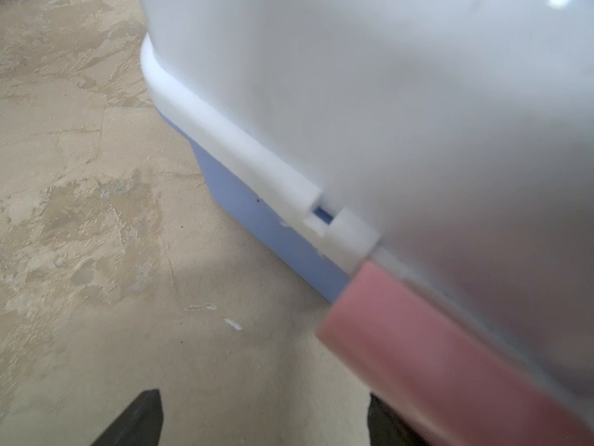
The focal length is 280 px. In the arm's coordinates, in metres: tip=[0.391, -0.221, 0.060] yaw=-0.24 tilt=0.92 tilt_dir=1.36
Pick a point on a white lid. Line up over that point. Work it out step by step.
White lid: at (444, 110)
Spot straight below the gripper: (265, 406)
Gap right in the picture ≈ 0.034 m
Gap up in the picture ≈ 0.044 m
Picture right, in the arm's axes = (cos(yaw), sin(yaw)) = (cos(-0.24), sin(-0.24)) = (0.971, -0.238)
Picture up, in the arm's axes = (-sin(yaw), cos(yaw)) = (0.238, 0.971)
Move = gap right × picture right + gap up × picture up = 0.034 × (0.971, -0.238) + 0.044 × (0.238, 0.971) = (0.043, 0.035) m
Target = tip + move = (0.391, -0.221) + (0.043, 0.035) = (0.434, -0.186) m
Length of the move = √(0.043² + 0.035²) = 0.055 m
Lined up already (within 0.02 m)? 0.055 ≥ 0.02, so no
